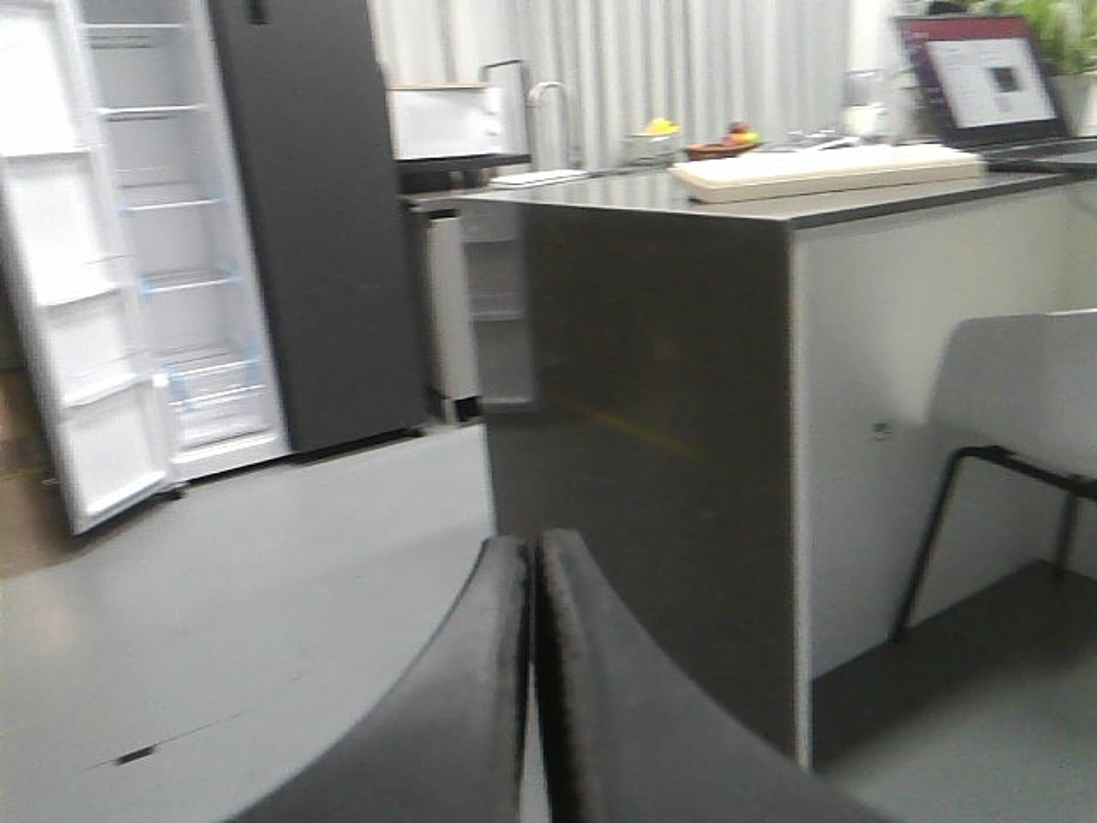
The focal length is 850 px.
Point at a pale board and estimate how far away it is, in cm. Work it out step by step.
Position in the image: (823, 168)
Edges: (680, 183), (979, 156)
Size in the image = sqrt((979 - 680)^2 + (183 - 156)^2) = 300 px
Actual size: about 43.1 cm
Depth = focal length * actual size / size in the image = 850 * 43.1 / 300 = 122.1 cm
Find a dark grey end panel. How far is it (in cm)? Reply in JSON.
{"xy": [652, 431], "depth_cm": 120.6}
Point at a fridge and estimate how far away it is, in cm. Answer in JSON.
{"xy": [317, 225], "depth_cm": 272.8}
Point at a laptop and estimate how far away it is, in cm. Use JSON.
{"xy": [977, 78], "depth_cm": 142.6}
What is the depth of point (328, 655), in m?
1.799
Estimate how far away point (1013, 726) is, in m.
1.471
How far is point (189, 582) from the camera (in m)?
2.156
